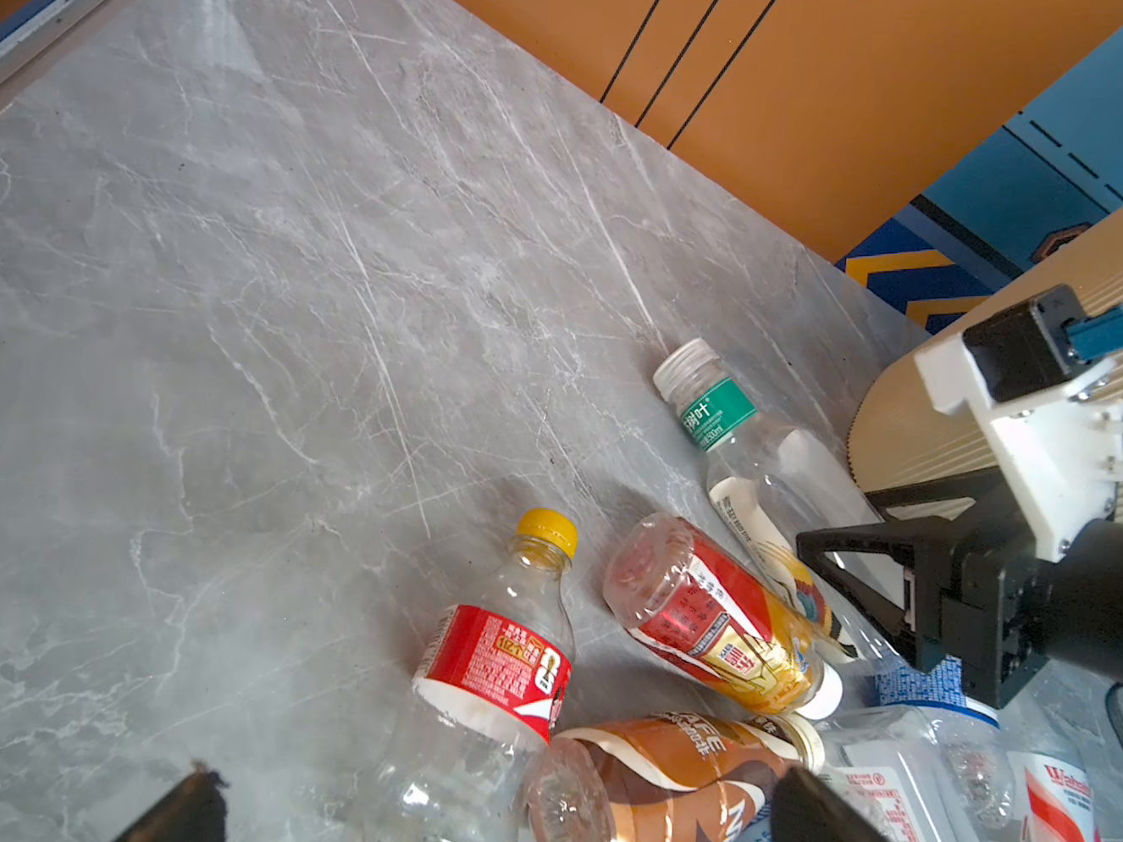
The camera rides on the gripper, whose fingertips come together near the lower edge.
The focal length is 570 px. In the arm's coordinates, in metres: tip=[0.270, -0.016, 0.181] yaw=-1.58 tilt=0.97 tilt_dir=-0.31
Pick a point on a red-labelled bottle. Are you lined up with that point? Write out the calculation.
Red-labelled bottle: pixel (492, 667)
Going straight down, the gripper lands at: (332, 785)
Offset right in the image ≈ 0.046 m
Offset up in the image ≈ 0.038 m
Image right, in the arm's axes = (cos(yaw), sin(yaw)) = (cos(-1.58), sin(-1.58)) = (-0.009, -1.000)
Image up, in the arm's axes = (-sin(yaw), cos(yaw)) = (1.000, -0.009)
Move = offset right × image right + offset up × image up = 0.046 × (-0.009, -1.000) + 0.038 × (1.000, -0.009) = (0.038, -0.046) m
New position = tip + move = (0.270, -0.016) + (0.038, -0.046) = (0.308, -0.062) m
Length of the move = √(0.038² + (-0.046)²) = 0.060 m
Lined up (within 0.02 m)? 0.060 ≥ 0.02, so no
